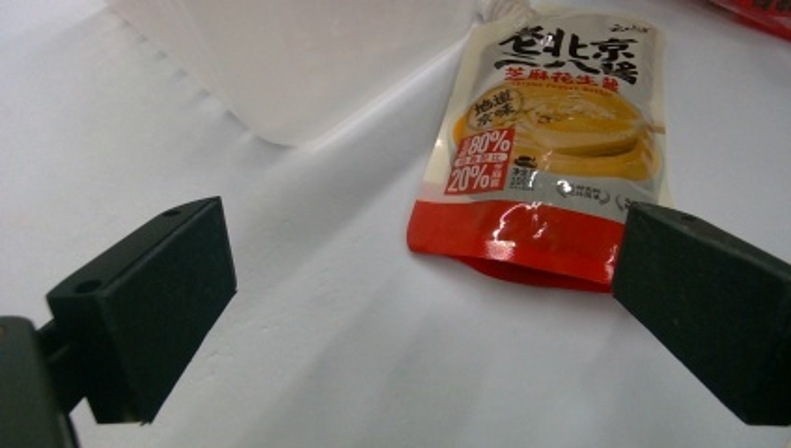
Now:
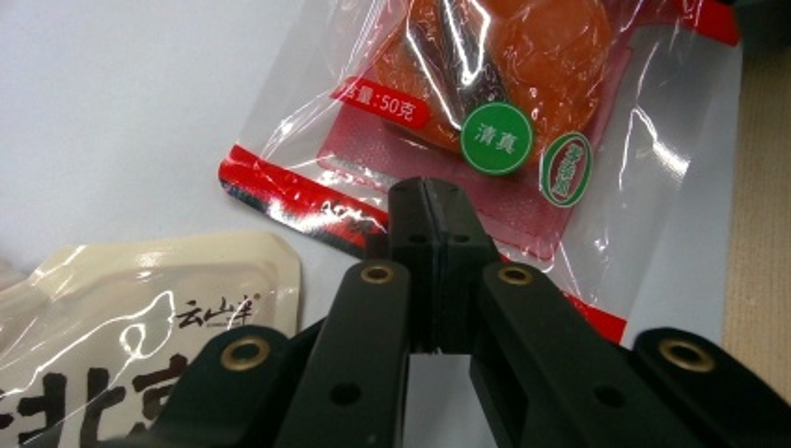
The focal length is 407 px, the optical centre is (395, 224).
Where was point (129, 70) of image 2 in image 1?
out of view
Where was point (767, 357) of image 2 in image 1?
out of view
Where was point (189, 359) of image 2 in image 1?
[620, 38]
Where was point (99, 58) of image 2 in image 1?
out of view
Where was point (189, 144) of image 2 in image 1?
out of view
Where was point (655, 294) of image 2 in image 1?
out of view
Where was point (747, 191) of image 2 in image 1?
out of view
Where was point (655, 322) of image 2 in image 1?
out of view
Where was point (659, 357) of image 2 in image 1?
on the gripper
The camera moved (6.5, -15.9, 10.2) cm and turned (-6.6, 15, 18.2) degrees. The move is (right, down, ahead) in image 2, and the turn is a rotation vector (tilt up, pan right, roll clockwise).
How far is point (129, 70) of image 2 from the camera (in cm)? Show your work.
Same point in image 1: out of view, so can't triangulate
Depth ≈ 13.7 cm
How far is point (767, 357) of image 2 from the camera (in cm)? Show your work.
Same point in image 1: out of view, so can't triangulate
Depth ≈ 10.2 cm
